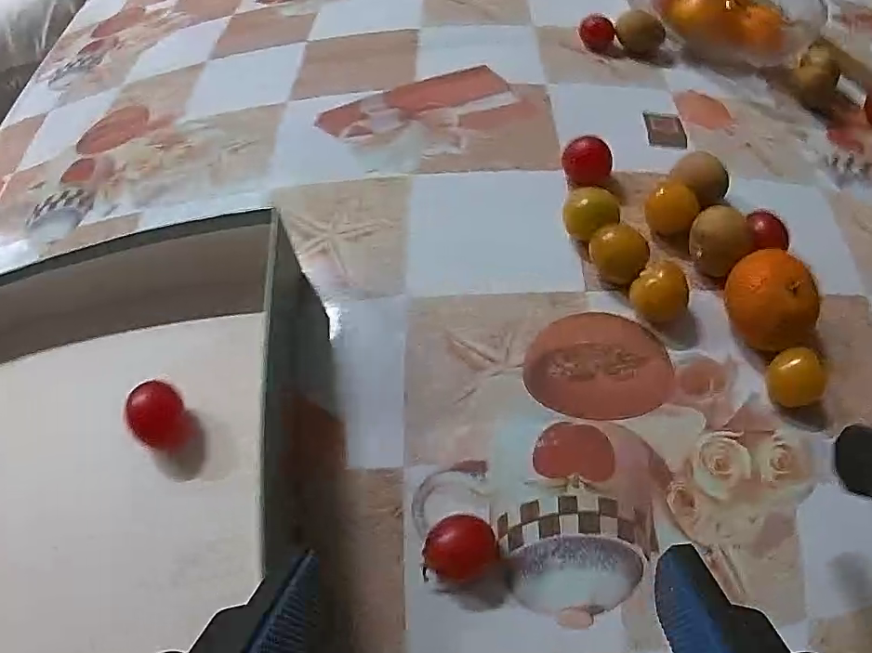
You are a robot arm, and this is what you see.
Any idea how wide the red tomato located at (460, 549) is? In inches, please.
The real width of the red tomato located at (460, 549) is roughly 0.8 inches.
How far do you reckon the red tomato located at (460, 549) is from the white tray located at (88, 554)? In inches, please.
Straight-line distance, the red tomato located at (460, 549) to the white tray located at (88, 554): 5.3 inches.
